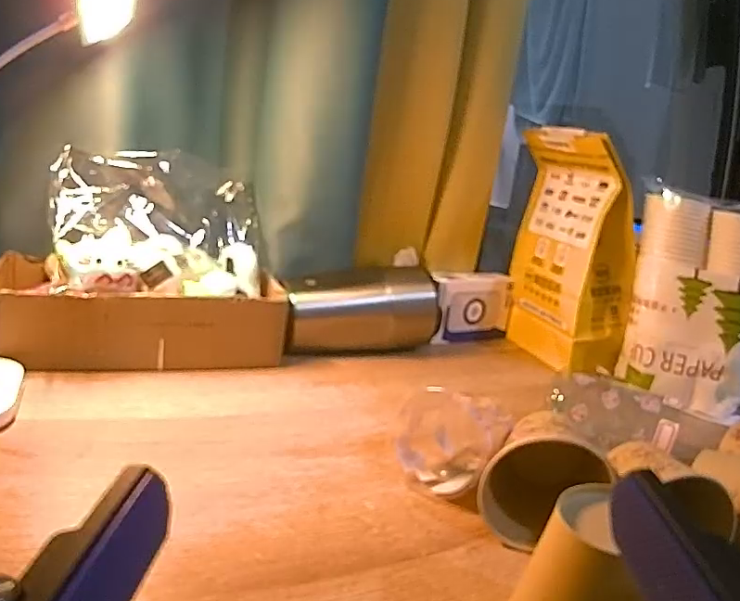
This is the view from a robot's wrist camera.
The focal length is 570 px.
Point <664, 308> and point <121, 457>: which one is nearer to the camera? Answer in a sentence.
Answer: In this photo, of point <664, 308> and point <121, 457>, the one closer to the camera is point <121, 457>.
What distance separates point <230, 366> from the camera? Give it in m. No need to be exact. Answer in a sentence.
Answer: Measured from the camera, point <230, 366> is 0.49m away.
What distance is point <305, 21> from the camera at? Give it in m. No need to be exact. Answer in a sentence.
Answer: The depth of point <305, 21> is 0.49m.
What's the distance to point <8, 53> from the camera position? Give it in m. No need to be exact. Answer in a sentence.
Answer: Looking through the camera, point <8, 53> is about 0.30m away.
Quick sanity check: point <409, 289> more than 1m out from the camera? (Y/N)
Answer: N.
